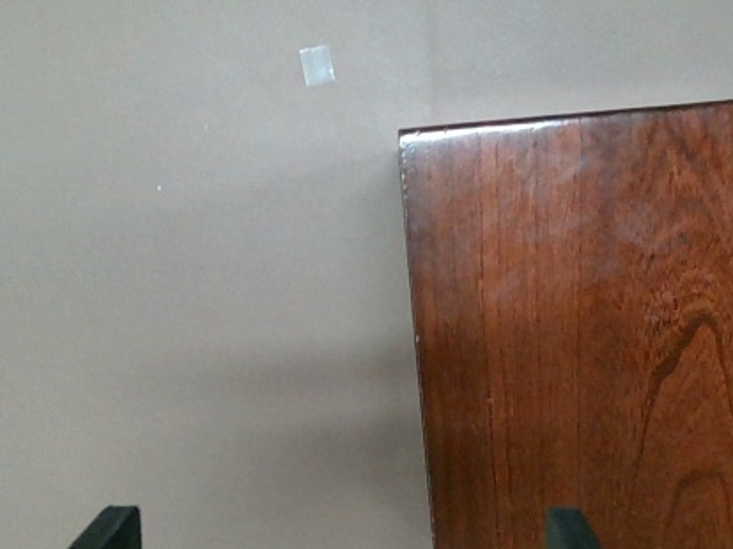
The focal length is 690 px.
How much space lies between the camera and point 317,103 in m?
0.562

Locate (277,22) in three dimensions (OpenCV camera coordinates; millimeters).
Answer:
(-72, -204, 554)

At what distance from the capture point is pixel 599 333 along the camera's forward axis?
1.207ft

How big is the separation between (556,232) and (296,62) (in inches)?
11.54

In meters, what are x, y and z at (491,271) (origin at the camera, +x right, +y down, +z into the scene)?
(0.067, -0.001, 0.366)

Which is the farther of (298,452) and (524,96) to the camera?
(298,452)

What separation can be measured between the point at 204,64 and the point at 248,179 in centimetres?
10.0

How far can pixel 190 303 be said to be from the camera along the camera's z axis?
1.924 feet

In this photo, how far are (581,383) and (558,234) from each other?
8.3 cm

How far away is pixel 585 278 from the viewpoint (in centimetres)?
36.5

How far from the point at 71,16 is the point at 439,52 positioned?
0.987 feet

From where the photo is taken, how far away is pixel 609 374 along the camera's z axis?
14.58 inches

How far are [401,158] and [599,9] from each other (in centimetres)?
29.4

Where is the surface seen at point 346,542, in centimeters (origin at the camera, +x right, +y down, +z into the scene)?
(-1.8, 23.7, 60.9)

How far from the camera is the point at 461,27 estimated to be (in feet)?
1.806

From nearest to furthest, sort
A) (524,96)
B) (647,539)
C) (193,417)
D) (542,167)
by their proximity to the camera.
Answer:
(542,167) → (647,539) → (524,96) → (193,417)

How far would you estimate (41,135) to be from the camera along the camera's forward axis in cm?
57.2

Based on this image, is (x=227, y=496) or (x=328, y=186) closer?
(x=328, y=186)

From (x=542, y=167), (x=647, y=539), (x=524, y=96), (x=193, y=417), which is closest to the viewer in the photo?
(x=542, y=167)

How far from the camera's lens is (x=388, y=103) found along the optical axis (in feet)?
1.837

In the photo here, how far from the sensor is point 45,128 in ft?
1.875

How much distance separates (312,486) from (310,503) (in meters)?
0.016

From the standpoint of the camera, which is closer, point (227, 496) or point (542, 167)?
point (542, 167)
